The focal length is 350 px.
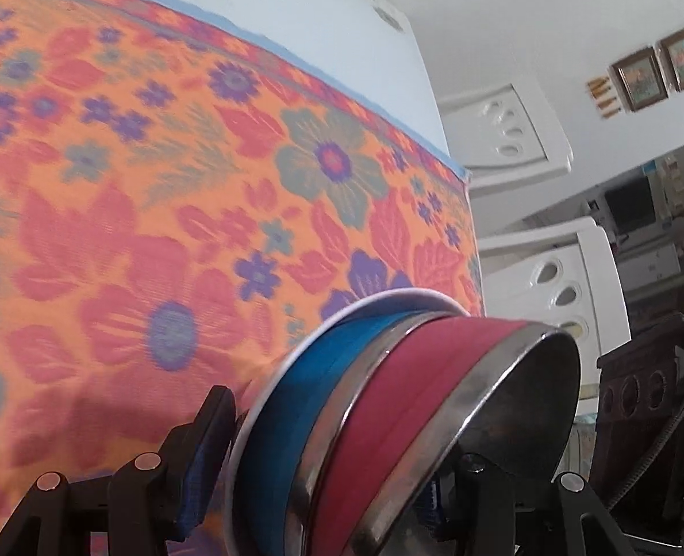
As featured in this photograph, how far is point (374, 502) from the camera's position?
0.216 ft

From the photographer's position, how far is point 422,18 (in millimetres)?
759

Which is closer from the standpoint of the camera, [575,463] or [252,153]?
[252,153]

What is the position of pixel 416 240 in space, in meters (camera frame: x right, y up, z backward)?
(0.074, 0.038, -0.347)

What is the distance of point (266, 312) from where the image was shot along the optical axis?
0.213 metres

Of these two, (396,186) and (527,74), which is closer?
(396,186)

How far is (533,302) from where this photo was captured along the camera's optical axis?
0.595 meters

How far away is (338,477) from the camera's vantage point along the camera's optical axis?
0.077 meters

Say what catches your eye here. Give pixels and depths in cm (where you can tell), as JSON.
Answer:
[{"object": "red steel-lined bowl", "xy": [401, 413], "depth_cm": 8.0}, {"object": "white plate", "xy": [231, 508]}, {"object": "blue bowl", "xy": [291, 426]}, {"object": "floral tablecloth", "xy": [113, 206], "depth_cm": 16.8}]

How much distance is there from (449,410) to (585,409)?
57.4 centimetres

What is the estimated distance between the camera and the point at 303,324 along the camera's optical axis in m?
0.228

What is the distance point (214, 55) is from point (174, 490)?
0.323 m

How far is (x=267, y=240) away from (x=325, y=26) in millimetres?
396

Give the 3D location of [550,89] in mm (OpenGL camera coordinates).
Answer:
(702, 631, -902)

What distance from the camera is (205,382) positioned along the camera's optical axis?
17.4cm

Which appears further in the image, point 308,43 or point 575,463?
point 575,463

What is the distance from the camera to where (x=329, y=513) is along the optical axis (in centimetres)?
7.2

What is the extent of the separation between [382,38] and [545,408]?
2.182ft
